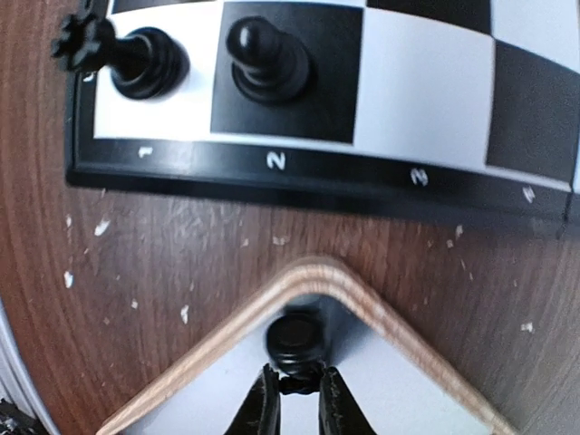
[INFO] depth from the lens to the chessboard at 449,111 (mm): 59
